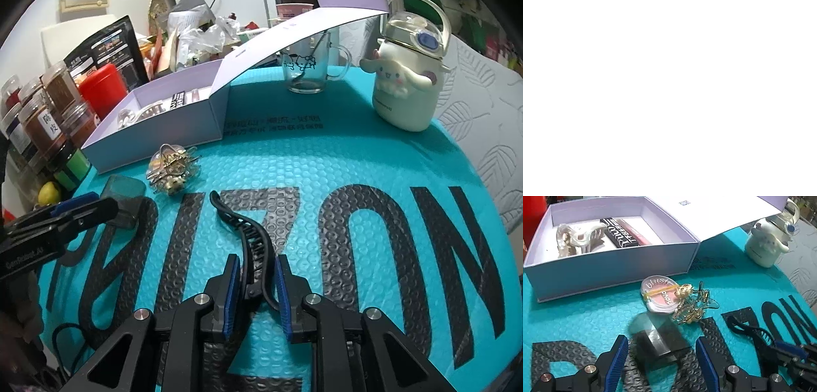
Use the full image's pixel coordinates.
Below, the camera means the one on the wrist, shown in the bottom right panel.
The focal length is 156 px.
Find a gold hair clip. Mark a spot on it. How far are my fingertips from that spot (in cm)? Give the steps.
Where the fingertips would meet: pixel (659, 338), depth: about 13.1 cm
Gold hair clip: pixel (691, 306), depth: about 16.6 cm
Forward = object depth - fingertip depth = 16.6 - 13.1 = 3.5 cm
Right of the fingertips: about 3.4 cm
Down from the fingertips: about -2.6 cm
Straight-line distance = sqrt(forward^2 + right^2 + down^2) = sqrt(3.5^2 + 3.4^2 + (-2.6)^2) = 5.5 cm
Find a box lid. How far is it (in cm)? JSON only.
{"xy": [714, 205], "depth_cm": 23.9}
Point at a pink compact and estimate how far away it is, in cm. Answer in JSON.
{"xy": [661, 294], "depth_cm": 18.8}
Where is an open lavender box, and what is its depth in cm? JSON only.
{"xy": [609, 268], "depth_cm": 17.1}
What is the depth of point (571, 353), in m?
0.13
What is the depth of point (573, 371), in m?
0.12
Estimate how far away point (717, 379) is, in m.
0.07
